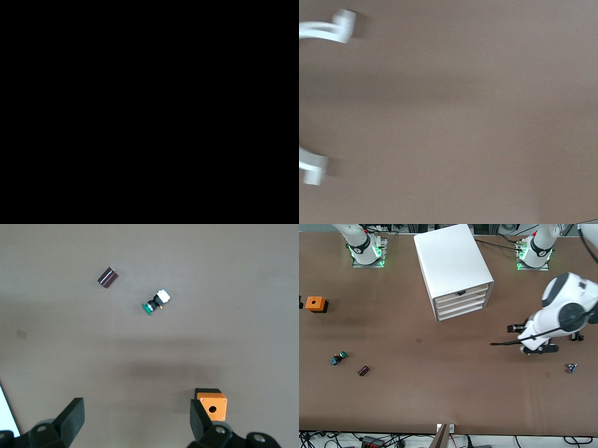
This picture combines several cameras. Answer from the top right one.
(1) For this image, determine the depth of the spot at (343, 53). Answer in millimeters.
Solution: 398 mm
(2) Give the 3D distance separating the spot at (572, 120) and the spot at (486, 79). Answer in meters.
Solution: 0.107 m
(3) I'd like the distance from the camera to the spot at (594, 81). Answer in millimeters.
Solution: 404 mm
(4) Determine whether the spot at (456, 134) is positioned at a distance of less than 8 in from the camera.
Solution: Nope
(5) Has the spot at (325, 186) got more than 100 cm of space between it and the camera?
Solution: Nope
